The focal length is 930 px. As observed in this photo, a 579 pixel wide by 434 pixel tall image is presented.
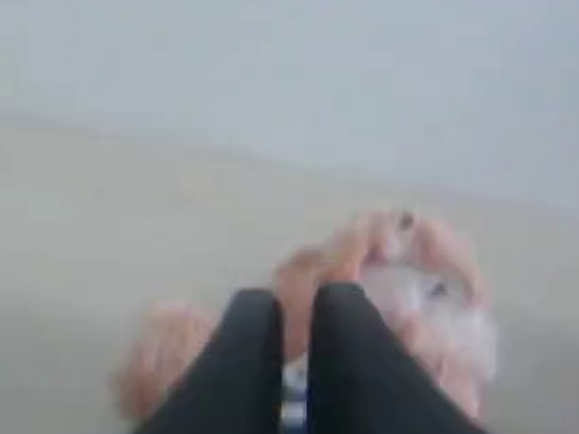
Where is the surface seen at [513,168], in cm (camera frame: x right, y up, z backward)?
(16.9, 3.7, -70.5)

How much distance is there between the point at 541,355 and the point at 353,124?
0.229 m

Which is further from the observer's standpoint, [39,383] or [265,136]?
[265,136]

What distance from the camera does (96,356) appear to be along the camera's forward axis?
1.580ft

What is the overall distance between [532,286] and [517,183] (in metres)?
0.110

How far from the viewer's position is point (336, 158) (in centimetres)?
71.3

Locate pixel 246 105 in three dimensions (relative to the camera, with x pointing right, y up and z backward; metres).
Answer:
(-0.032, 0.084, -0.697)

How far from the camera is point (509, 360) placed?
54.4 cm

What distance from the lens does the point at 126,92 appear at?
0.700 metres

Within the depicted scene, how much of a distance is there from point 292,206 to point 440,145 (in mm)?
125

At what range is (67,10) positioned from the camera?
672 millimetres

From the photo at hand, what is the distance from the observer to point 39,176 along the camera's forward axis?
2.115ft

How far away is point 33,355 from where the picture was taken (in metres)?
0.474

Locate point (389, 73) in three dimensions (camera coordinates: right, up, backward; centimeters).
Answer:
(7.3, 10.5, -67.5)

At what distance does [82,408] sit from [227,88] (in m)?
0.310

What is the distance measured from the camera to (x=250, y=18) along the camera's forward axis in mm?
663

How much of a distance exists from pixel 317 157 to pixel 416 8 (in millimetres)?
138

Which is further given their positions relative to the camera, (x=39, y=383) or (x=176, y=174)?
(x=176, y=174)

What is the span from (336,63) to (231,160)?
0.374 ft

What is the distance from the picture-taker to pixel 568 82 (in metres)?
0.667
